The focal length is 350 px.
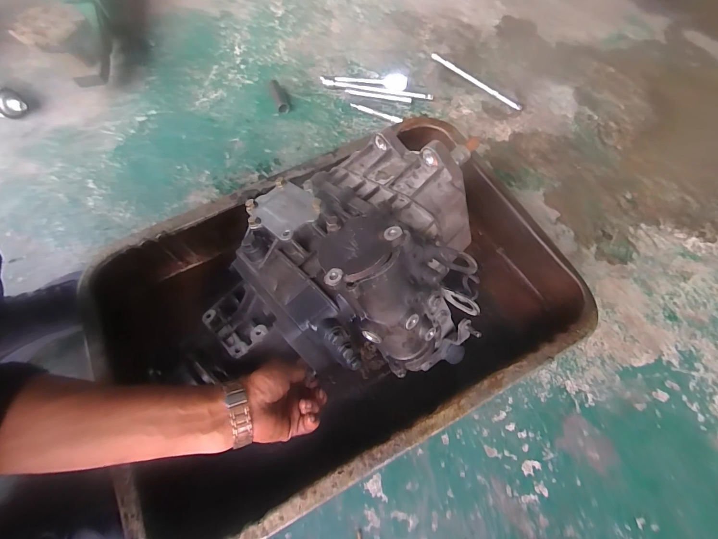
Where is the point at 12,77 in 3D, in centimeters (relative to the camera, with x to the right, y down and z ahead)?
(-83.9, -46.4, 84.3)

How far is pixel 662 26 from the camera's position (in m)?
0.827

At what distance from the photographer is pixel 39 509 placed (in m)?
0.421

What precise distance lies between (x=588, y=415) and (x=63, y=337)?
32.02 inches

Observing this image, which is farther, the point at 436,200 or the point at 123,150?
the point at 123,150

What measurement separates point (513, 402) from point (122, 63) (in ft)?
3.648

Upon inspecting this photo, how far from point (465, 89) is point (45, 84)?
976mm

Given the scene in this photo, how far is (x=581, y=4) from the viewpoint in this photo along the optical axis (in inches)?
34.86

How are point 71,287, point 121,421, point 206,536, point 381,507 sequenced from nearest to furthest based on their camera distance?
point 121,421 < point 206,536 < point 381,507 < point 71,287

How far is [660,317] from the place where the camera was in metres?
0.541

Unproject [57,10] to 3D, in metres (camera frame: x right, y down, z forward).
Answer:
(-0.589, -0.505, 0.680)

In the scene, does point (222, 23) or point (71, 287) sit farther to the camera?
point (222, 23)

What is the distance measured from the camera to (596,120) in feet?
2.350

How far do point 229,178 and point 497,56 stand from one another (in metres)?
0.686

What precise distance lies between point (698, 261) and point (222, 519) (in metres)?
0.801

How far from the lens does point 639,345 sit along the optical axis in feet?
1.718

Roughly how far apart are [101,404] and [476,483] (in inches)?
17.66

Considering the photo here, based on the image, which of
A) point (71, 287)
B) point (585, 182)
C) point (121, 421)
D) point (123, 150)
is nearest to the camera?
point (121, 421)

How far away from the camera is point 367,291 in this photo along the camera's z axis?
341 millimetres

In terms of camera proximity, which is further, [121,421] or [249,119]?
[249,119]

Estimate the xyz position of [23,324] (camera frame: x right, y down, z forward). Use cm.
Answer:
(-51.3, 8.3, 53.1)

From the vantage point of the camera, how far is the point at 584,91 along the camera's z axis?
29.64 inches

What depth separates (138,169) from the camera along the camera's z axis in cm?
71.7
